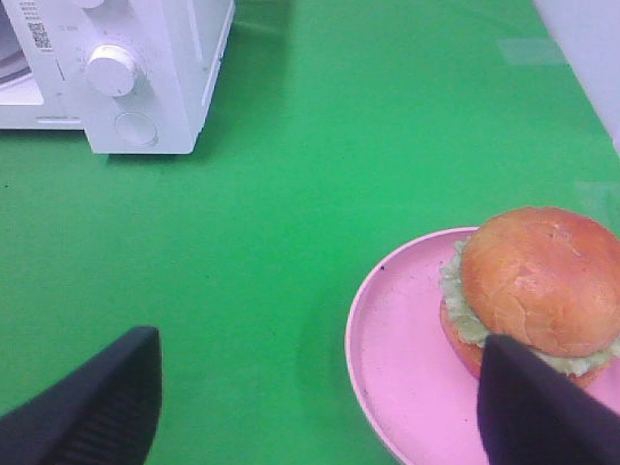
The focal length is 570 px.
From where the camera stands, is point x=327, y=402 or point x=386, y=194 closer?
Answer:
point x=327, y=402
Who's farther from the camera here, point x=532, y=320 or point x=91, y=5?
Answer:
point x=91, y=5
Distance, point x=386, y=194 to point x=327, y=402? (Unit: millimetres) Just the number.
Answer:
201
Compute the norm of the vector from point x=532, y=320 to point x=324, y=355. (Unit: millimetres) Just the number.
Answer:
144
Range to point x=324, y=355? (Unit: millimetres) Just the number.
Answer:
397
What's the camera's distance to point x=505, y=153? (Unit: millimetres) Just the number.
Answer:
533
